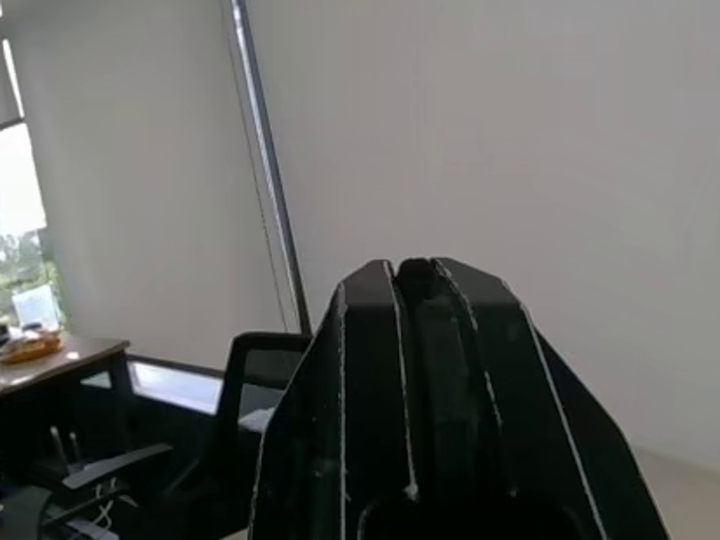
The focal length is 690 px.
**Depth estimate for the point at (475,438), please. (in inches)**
Maybe 2.7 in.

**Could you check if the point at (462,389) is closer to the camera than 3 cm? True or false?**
False

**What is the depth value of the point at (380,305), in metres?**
Roughly 0.078 m from the viewpoint.

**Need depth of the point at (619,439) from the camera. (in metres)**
0.067 m, roughly.

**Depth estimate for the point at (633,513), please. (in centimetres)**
Somewhere near 6.3 cm.

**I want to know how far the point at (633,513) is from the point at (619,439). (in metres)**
About 0.007 m apart.

